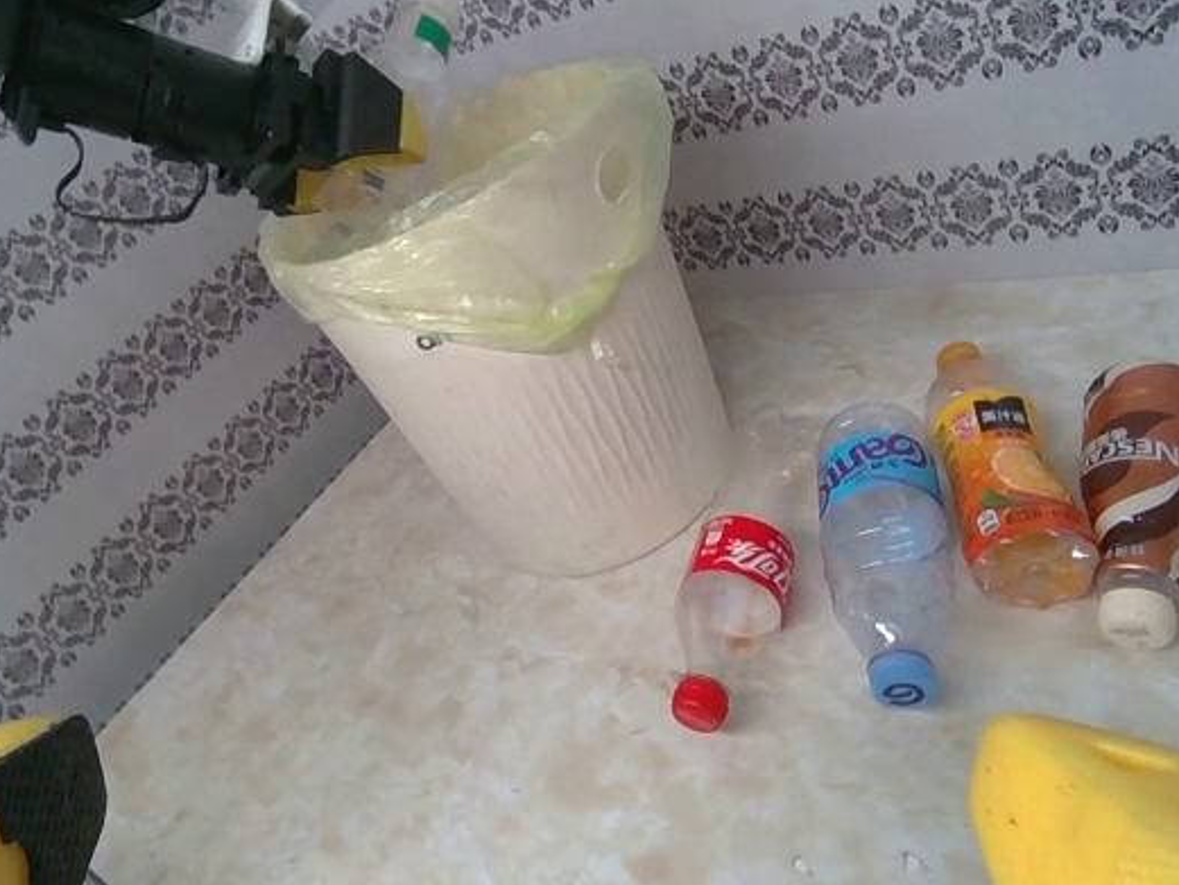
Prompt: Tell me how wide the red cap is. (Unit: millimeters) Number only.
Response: 31

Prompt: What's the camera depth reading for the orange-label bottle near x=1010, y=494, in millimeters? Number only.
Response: 470

